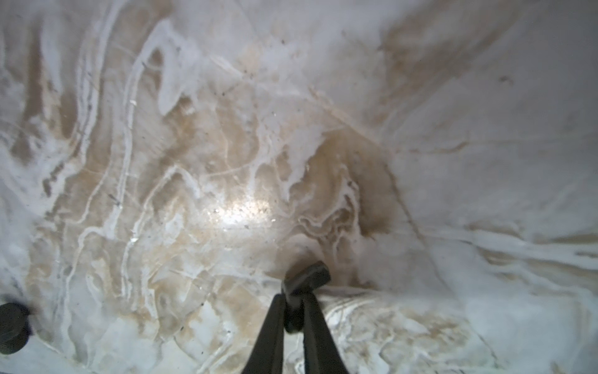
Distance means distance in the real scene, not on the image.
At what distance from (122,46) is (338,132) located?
3.34 inches

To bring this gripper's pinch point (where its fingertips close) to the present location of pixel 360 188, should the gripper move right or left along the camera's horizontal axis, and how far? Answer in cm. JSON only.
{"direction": "right", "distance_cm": 2.6}

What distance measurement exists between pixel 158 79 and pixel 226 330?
0.125 m

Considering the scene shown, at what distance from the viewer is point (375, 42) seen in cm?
6.6

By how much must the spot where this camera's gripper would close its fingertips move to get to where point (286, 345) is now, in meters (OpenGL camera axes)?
(-0.004, -0.034, -0.025)

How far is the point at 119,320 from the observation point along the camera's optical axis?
0.445 ft

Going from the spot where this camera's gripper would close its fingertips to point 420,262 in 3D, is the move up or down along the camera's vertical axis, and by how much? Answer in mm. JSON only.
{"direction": "up", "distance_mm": 20}

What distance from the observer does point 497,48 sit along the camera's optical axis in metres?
0.062

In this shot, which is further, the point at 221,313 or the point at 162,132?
the point at 221,313

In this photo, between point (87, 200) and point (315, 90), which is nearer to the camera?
point (315, 90)

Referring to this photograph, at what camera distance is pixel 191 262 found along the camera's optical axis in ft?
0.357

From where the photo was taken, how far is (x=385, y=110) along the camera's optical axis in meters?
0.072

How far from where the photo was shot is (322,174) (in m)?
0.083

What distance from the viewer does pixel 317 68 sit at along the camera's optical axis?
0.232ft

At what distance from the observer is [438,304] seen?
0.095 metres

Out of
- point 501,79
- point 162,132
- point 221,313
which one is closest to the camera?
point 501,79

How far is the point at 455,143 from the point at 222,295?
0.124 m

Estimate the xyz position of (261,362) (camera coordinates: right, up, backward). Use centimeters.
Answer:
(-1.0, -4.7, -6.0)

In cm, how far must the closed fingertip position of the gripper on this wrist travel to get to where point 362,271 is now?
3.4

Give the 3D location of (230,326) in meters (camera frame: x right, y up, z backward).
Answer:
(-0.037, -0.075, -0.121)

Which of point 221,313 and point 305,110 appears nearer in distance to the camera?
point 305,110

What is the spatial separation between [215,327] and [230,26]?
0.461 ft

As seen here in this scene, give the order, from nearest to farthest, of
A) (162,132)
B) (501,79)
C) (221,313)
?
(501,79) < (162,132) < (221,313)

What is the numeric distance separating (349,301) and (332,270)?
0.73 inches

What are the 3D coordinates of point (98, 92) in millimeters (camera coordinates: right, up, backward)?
(-80, 36, -85)

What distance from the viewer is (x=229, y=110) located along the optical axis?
0.262ft

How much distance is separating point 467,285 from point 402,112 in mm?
75
